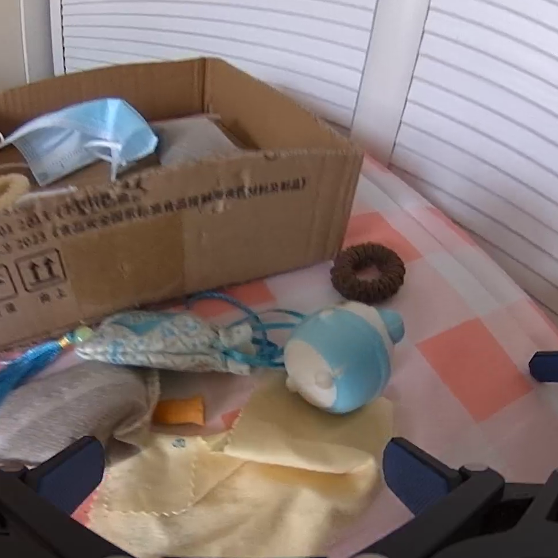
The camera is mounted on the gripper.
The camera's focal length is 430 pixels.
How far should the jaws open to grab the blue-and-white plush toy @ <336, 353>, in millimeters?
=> 44 millimeters.
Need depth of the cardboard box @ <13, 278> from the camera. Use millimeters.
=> 169 millimeters.
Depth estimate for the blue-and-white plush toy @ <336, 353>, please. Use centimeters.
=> 16.3 centimeters.
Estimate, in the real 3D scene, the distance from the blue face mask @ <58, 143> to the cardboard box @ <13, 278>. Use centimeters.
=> 17.2 centimeters.
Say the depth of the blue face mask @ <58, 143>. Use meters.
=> 0.282 meters.
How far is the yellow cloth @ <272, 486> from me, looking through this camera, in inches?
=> 6.0 inches.
